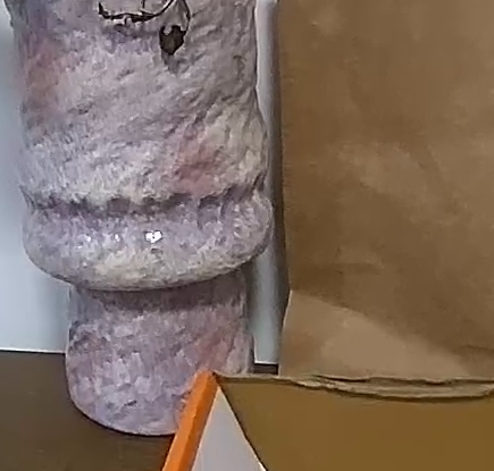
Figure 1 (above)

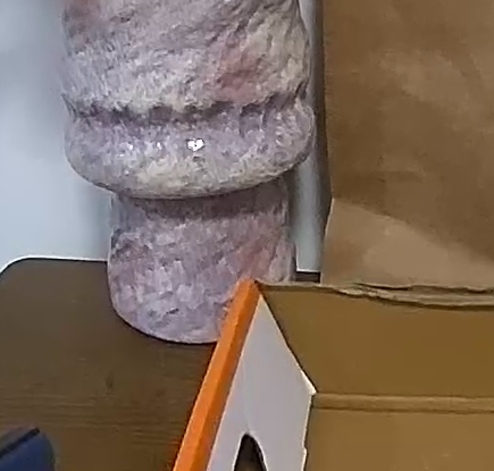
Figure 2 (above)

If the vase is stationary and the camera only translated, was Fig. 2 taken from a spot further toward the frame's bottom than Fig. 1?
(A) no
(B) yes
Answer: (B)
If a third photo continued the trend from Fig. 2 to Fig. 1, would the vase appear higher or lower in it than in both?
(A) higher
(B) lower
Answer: (B)
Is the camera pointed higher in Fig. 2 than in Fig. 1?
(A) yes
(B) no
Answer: (B)
